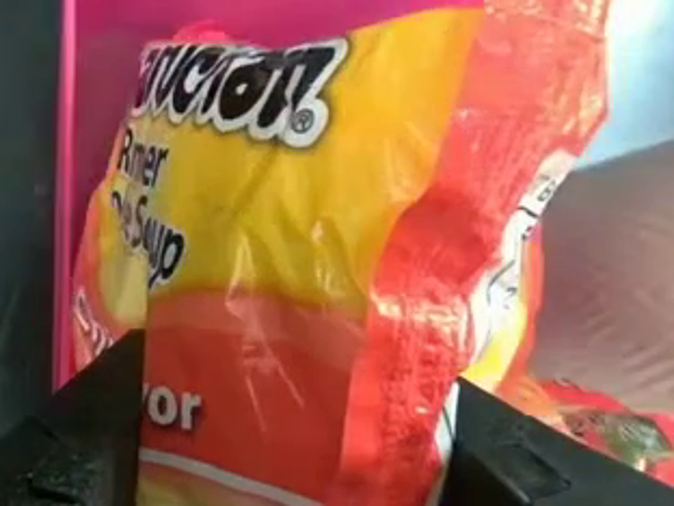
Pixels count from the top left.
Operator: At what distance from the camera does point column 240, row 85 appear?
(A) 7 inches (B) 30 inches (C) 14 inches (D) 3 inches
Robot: D
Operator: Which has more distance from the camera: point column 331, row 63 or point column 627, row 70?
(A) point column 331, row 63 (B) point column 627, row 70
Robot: B
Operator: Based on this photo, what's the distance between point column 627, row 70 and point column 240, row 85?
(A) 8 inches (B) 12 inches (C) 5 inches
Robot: B
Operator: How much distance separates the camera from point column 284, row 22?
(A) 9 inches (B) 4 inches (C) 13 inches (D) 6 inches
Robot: A
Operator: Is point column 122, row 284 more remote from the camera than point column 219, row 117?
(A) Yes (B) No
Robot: A
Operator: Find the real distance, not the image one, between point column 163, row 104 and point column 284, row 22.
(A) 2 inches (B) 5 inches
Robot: B
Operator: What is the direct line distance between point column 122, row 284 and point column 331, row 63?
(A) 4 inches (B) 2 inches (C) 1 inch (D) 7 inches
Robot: B
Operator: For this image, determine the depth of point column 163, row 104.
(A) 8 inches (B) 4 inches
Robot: B
